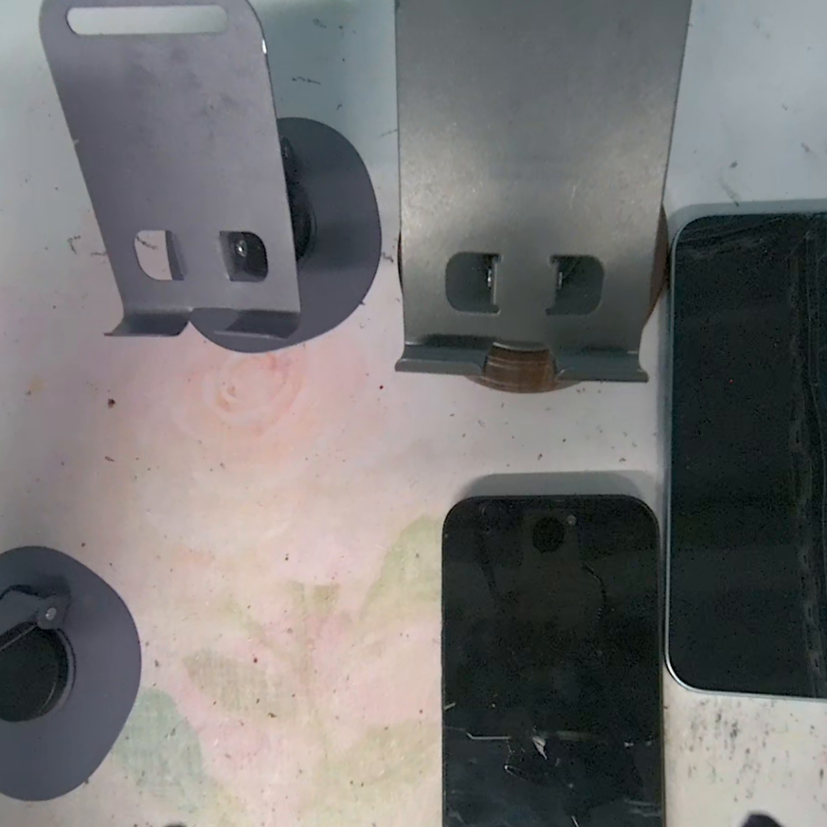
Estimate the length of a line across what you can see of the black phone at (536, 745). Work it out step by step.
Physical size ≈ 7.0 cm
Opposite edges: (443, 746), (661, 745)
Apparent size = sqrt((661 - 443)^2 + (746 - 745)^2) = 218 px
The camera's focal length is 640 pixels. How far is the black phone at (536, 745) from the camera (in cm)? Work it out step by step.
Distance from the camera = focal length * physical size / apparent size = 640 * 7.0 / 218 = 20.6 cm
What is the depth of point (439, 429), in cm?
23.0
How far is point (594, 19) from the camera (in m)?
0.148
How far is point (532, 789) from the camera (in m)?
0.210
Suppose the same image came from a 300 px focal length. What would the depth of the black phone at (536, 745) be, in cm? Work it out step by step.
Distance from the camera = focal length * physical size / apparent size = 300 * 7.0 / 218 = 9.6 cm
